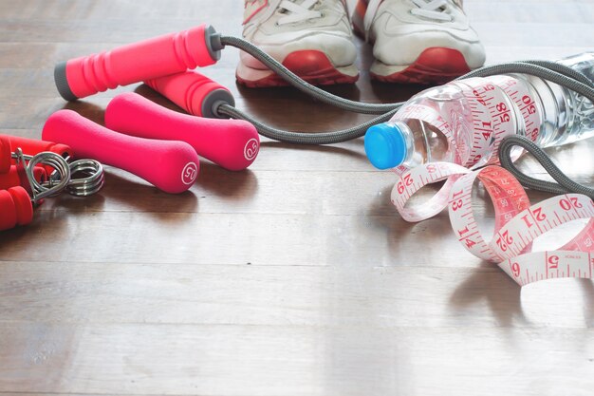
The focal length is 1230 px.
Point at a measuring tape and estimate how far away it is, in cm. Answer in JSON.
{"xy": [497, 188], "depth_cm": 87.5}
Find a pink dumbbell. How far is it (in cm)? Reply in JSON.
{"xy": [127, 150], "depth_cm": 90.2}
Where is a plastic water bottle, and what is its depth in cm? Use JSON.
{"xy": [481, 119], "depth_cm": 90.3}
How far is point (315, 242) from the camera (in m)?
0.84
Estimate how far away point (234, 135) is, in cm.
90.9
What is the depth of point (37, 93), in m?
1.06
